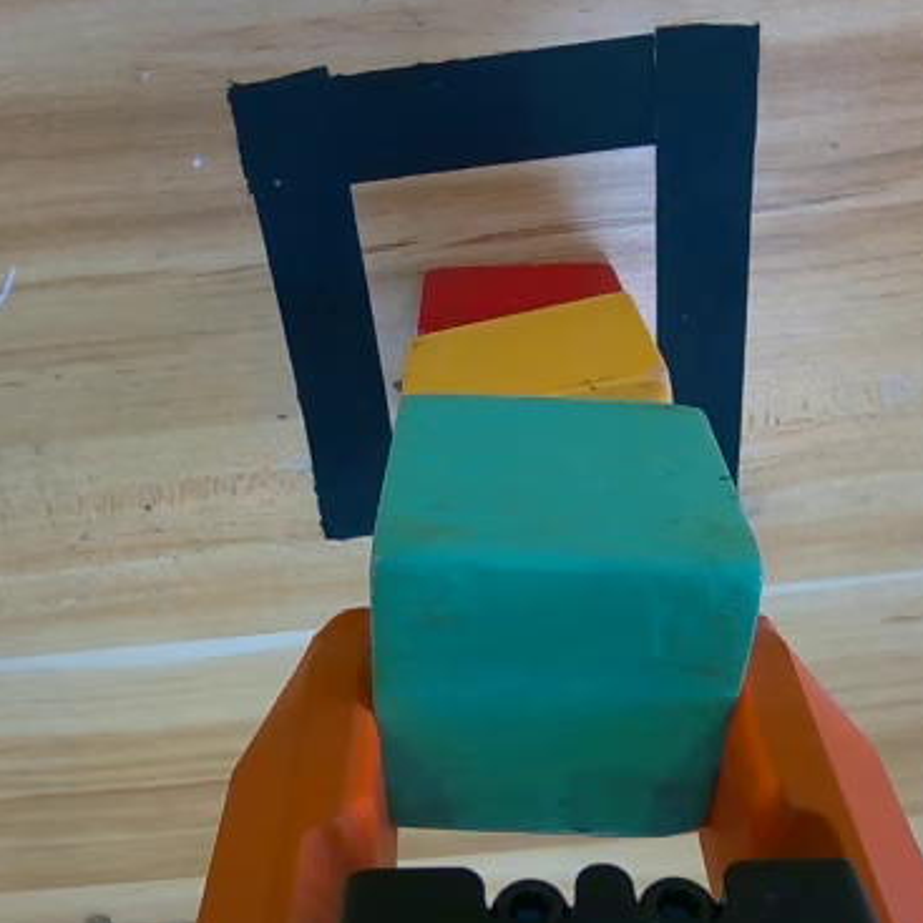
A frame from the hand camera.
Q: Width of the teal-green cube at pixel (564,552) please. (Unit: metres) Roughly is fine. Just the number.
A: 0.04
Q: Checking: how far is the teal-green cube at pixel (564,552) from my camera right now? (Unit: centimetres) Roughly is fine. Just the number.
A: 10
